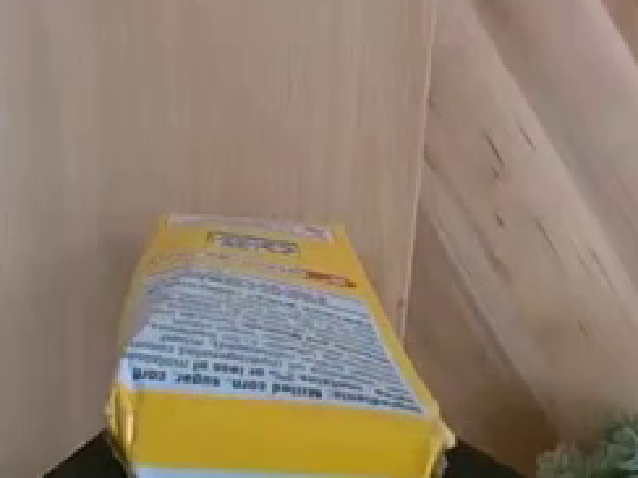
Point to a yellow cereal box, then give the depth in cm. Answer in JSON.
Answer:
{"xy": [275, 437], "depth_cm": 8.6}

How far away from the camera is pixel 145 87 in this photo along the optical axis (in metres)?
0.206

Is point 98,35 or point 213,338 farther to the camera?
point 98,35

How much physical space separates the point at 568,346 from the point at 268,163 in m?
0.212

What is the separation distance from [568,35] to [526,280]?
0.328 ft

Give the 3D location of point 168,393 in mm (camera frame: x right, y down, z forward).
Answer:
(-16, 16, 87)

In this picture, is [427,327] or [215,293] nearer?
[215,293]

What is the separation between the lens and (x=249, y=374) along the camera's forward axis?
0.307 ft

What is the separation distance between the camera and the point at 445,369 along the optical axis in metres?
0.372

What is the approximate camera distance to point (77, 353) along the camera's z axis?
0.689ft

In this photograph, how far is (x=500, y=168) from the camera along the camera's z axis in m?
0.367

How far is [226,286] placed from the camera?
12.3 centimetres

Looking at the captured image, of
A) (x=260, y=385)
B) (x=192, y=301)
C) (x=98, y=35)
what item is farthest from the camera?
(x=98, y=35)

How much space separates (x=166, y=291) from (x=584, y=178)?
284 mm

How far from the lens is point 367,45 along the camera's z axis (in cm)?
20.9

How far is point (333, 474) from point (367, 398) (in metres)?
0.010

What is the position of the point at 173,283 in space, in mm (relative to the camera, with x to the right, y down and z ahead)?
(-21, 7, 122)

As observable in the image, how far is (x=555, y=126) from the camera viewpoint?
14.43 inches
